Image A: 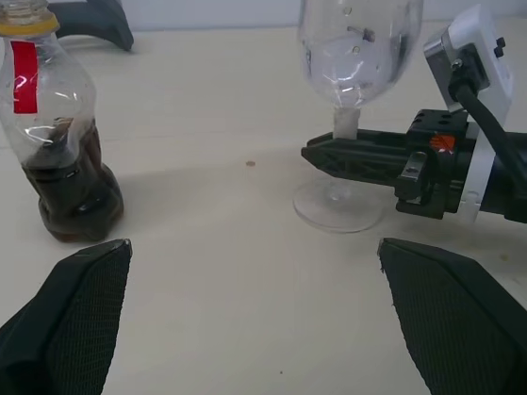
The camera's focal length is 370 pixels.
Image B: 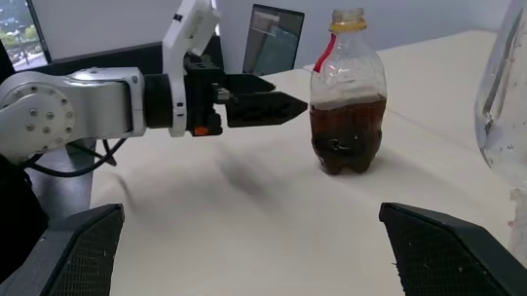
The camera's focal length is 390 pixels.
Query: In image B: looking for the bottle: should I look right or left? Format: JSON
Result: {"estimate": "right"}
